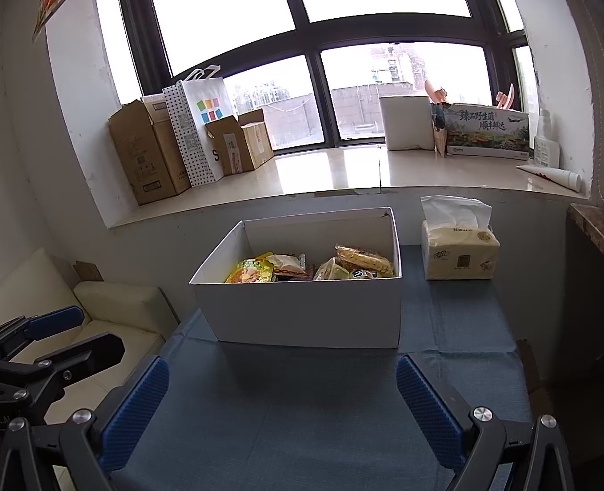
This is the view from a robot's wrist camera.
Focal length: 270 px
### I need to know: is the long orange packet at pixel x=363, y=258 nearer the camera than point x=268, y=457 is?
(A) Yes
(B) No
(B)

### What's the distance to the yellow bag at pixel x=249, y=272 from the camera position?
(A) 272mm
(B) 450mm
(B)

### how far away is point x=318, y=290 from the camera in this shot
(A) 659mm
(B) 315mm
(C) 151mm
(B)

### Checking: how far is point x=93, y=146 from my camera right now?
(A) 1055mm
(B) 736mm
(B)

### Tell which is farther away: the tissue pack at pixel x=459, y=247 or point x=99, y=283.
(A) the tissue pack at pixel x=459, y=247
(B) point x=99, y=283
(B)

### Estimate the real-world distance between the tissue pack at pixel x=459, y=247 and the yellow bag at pixel x=249, y=272.
(A) 166mm
(B) 758mm
(C) 78mm
(D) 355mm
(D)

